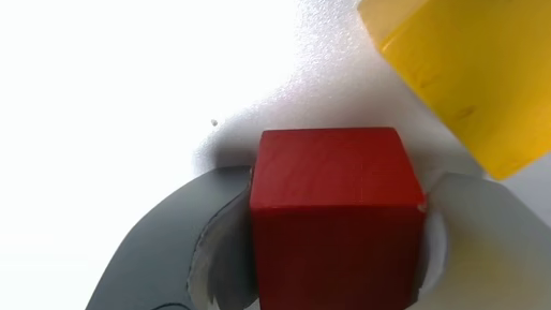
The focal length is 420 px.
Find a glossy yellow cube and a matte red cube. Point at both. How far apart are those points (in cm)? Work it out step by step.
Glossy yellow cube: pixel (485, 47), depth ≈ 7.1 cm
Matte red cube: pixel (333, 219), depth ≈ 9.6 cm
Offset in the image plane ≈ 3.7 cm
Depth offset = 9.6 − 7.1 = 2.5 cm
Total distance = √(offset in the image plane² + depth offset²) = √(3.7² + 2.5²) = 4.5 cm
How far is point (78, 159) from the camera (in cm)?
14.0
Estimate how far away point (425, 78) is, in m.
0.075
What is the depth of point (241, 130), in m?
0.128
